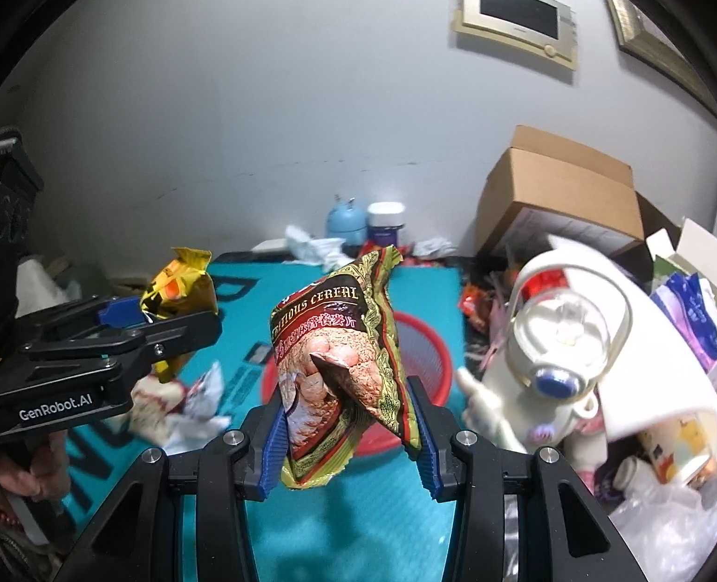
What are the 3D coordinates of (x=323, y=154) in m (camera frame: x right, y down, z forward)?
(-0.068, -0.275, 0.530)

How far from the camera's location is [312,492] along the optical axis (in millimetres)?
208

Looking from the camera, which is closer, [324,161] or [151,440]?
[151,440]

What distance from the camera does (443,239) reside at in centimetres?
51.7

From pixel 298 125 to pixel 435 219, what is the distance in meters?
0.338

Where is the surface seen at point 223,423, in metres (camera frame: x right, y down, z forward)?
(-0.148, 0.144, 0.265)

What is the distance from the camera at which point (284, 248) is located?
0.599 m

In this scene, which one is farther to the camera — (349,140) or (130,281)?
(130,281)

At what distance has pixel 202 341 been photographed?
12.3cm

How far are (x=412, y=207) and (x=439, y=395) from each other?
420 millimetres

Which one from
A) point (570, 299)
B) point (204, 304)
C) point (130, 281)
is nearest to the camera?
point (204, 304)

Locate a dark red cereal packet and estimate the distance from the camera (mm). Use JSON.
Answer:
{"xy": [343, 343], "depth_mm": 90}

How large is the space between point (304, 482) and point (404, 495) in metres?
0.168

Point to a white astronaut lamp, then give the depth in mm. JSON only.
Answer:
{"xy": [557, 357], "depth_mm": 136}

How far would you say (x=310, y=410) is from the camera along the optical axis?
88 mm

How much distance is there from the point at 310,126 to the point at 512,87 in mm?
400

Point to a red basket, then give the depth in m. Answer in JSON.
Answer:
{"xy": [431, 357], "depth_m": 0.268}

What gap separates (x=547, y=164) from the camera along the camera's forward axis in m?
0.294

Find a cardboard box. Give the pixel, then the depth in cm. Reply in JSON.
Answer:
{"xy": [557, 194], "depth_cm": 28.6}

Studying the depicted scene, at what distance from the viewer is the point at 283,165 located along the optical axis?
1.834 feet

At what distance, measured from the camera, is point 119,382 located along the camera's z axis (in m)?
0.066
